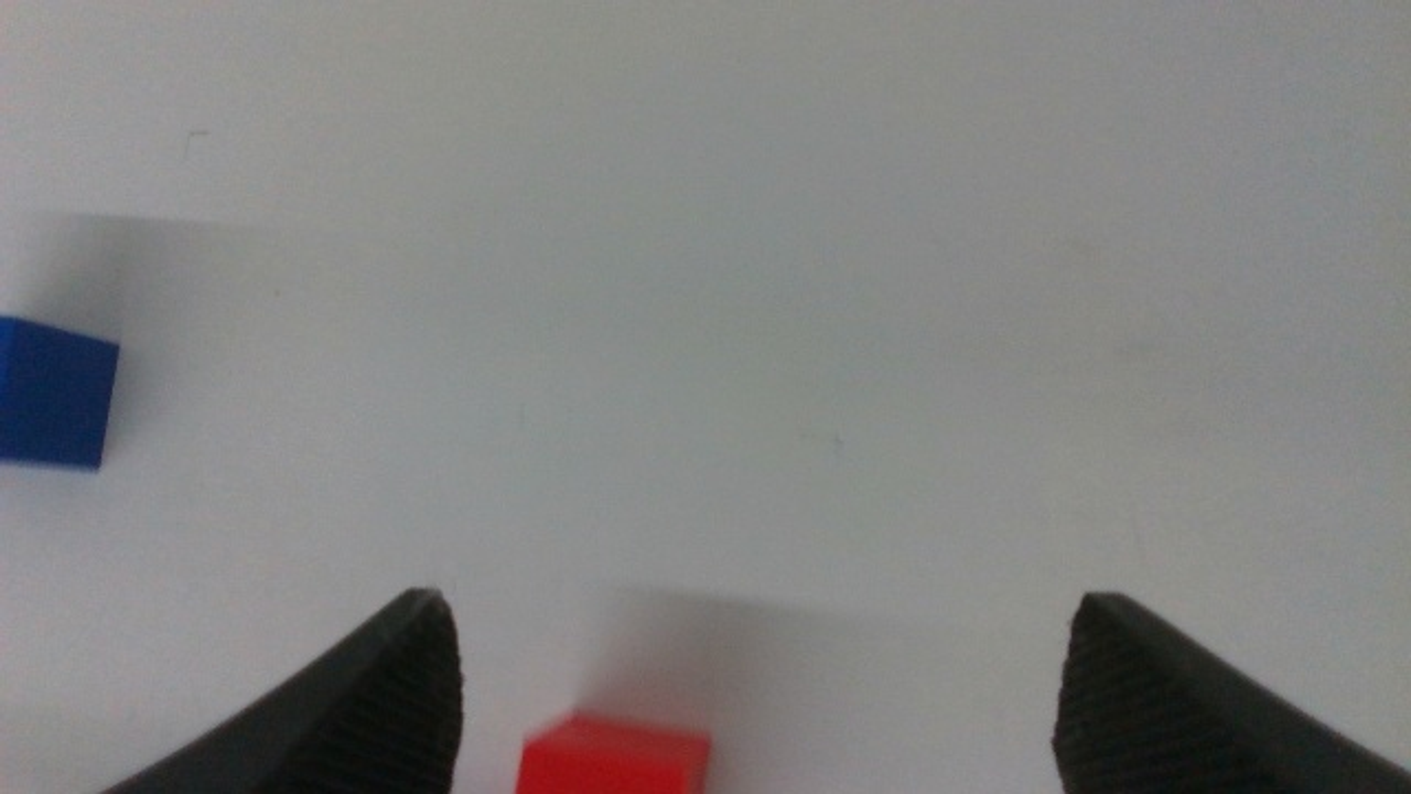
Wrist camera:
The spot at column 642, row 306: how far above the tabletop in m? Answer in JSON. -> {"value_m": 0.000}
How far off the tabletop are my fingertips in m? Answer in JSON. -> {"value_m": 0.233}
